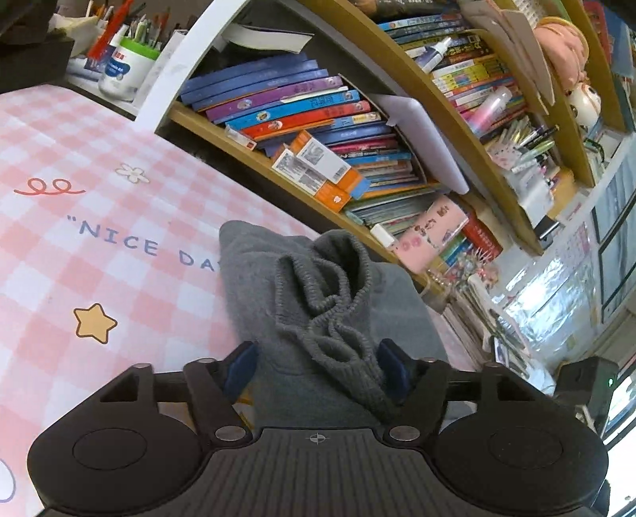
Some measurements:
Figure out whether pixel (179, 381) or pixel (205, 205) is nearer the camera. pixel (179, 381)
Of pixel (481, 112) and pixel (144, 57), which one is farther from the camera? pixel (481, 112)
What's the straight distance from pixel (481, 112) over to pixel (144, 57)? 630 mm
